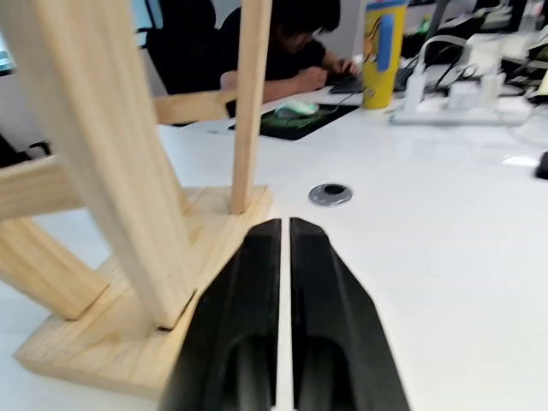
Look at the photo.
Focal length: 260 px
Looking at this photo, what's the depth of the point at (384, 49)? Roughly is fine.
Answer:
Somewhere near 55 centimetres.
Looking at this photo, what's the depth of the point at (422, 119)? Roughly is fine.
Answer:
Somewhere near 51 centimetres.
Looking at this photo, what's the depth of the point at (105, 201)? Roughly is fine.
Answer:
Somewhere near 10 centimetres.
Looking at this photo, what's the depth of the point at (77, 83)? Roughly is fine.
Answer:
Somewhere near 8 centimetres.
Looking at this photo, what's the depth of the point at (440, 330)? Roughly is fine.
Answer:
Somewhere near 18 centimetres.
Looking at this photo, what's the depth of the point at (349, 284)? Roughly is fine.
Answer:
Somewhere near 7 centimetres.
